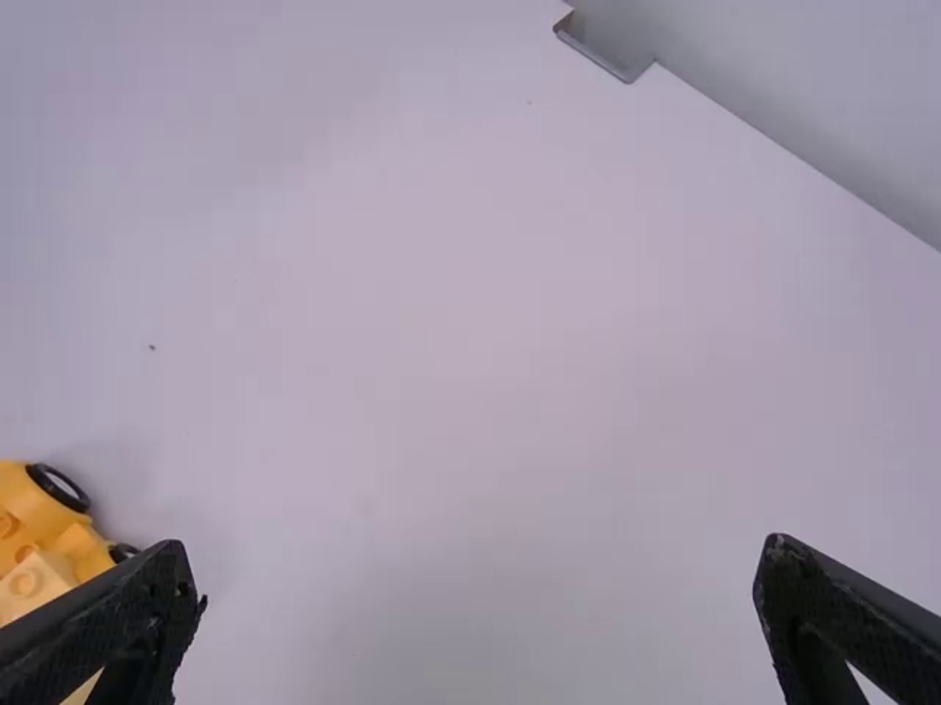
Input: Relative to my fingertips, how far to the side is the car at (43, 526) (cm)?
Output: Left 16.3cm
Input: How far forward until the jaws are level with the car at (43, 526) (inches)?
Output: 3.7in
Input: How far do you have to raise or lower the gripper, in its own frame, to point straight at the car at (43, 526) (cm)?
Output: Down 7.8cm
